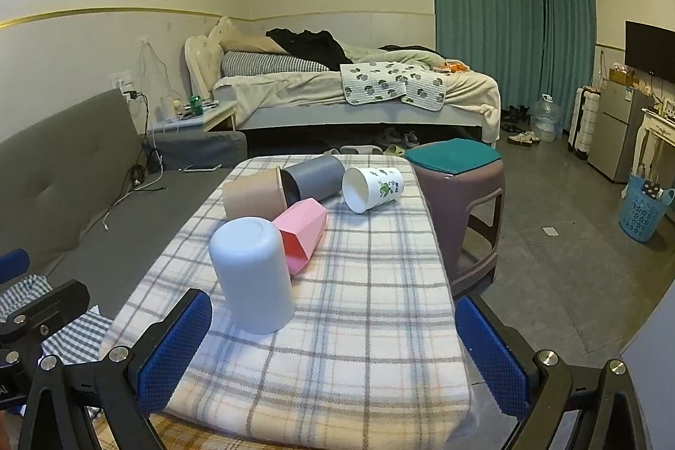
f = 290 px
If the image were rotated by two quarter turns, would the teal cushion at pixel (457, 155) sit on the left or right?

Left.

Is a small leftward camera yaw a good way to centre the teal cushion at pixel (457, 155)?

No.

